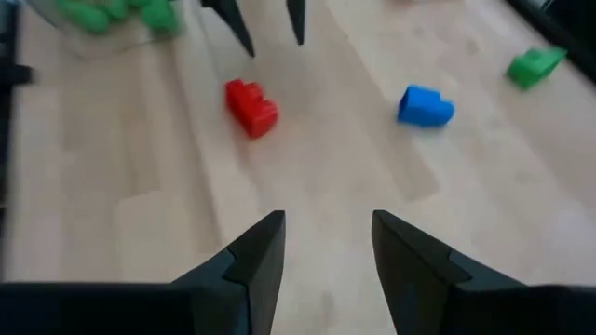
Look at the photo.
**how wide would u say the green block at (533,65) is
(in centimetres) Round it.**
I'd estimate 4 cm.

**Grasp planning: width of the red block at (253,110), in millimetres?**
41 mm or so.

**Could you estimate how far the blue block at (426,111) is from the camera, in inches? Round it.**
Depth: 13 in.

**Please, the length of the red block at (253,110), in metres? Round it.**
I'd say 0.07 m.

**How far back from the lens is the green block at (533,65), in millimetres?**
Its depth is about 389 mm.

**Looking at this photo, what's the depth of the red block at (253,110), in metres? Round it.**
Maybe 0.32 m.

